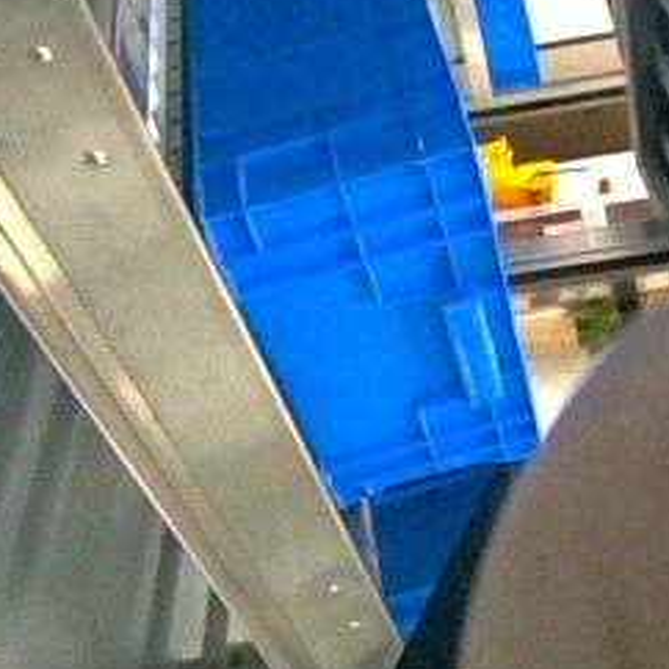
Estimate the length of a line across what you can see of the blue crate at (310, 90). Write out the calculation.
True size ≈ 15.8 cm
Edges: (189, 128), (443, 50)
Size in pixels = √((443 − 189)² + (128 − 50)²) = 266 px
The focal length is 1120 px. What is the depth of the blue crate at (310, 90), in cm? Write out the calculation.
Depth = focal length × true size / size in pixels = 1120 × 15.8 / 266 = 66.5 cm
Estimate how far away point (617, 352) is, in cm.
10.1
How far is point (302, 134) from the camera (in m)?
0.638
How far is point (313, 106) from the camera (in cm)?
65.6
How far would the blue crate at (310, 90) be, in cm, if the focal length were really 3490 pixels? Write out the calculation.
Depth = focal length × true size / size in pixels = 3490 × 15.8 / 266 = 207.3 cm
